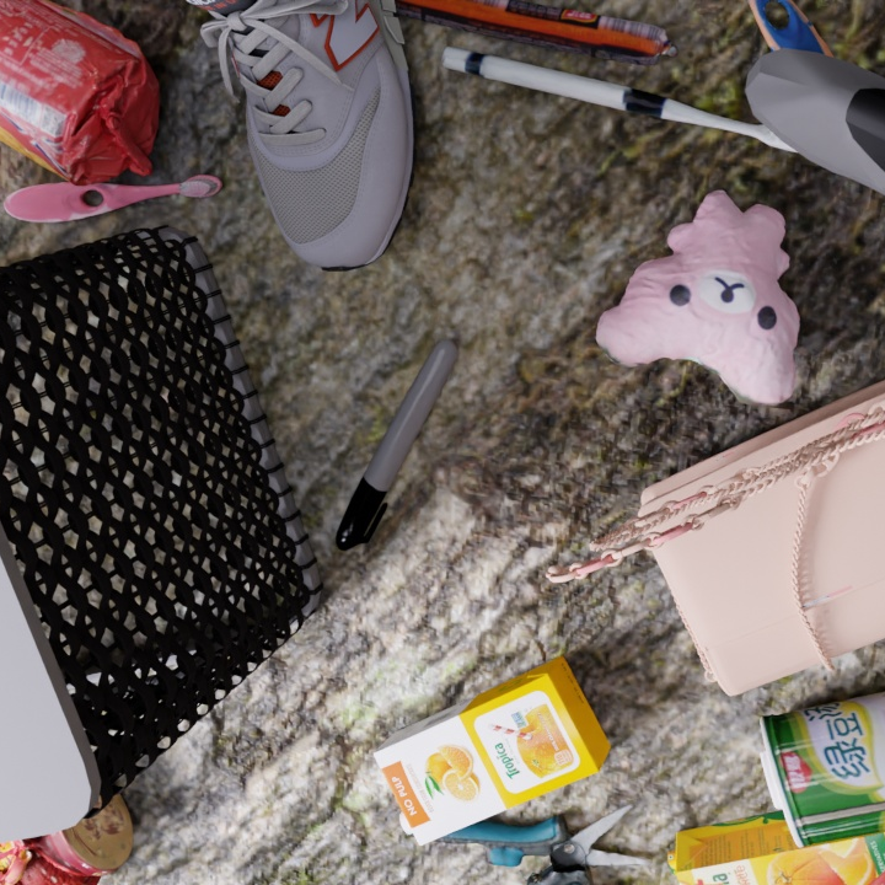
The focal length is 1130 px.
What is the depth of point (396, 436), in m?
0.620
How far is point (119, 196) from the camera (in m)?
0.623
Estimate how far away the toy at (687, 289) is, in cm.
54.9
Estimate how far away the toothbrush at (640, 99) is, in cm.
55.2
